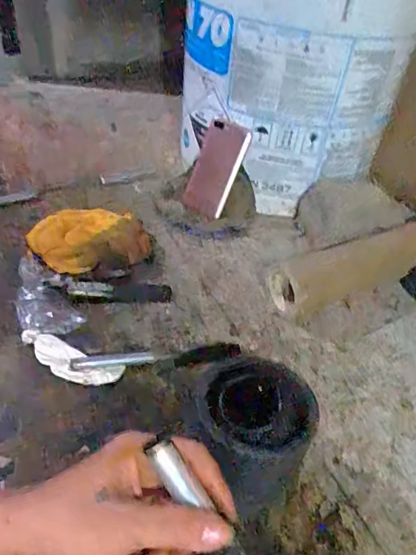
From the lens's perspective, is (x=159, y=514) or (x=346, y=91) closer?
(x=159, y=514)

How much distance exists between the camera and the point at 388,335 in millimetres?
633

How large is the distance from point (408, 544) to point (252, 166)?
1.805ft

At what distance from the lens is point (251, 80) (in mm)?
700

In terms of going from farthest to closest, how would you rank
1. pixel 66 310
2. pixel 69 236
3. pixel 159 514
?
pixel 69 236, pixel 66 310, pixel 159 514

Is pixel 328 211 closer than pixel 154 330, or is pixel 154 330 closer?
pixel 154 330

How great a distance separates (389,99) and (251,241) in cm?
28.5

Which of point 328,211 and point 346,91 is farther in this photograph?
point 328,211

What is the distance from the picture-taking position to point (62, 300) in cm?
58.0

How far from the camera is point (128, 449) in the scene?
0.30 meters

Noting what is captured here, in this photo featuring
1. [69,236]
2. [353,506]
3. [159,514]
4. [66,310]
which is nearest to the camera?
[159,514]

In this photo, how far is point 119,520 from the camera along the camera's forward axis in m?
0.27

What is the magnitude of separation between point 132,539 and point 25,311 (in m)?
0.35

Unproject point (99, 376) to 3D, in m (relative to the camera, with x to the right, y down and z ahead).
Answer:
(-0.114, 0.105, 0.509)

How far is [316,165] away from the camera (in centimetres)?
77.0

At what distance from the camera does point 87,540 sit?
0.27m

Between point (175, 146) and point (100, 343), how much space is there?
500mm

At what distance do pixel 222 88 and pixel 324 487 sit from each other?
564 mm

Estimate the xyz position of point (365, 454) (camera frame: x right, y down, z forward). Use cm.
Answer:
(16.0, 18.0, 48.2)

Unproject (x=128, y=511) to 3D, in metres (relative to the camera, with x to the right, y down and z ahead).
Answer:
(-0.045, 0.134, 0.271)

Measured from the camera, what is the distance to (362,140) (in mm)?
761

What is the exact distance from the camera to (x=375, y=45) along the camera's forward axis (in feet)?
2.14

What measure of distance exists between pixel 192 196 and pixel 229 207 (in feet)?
0.20
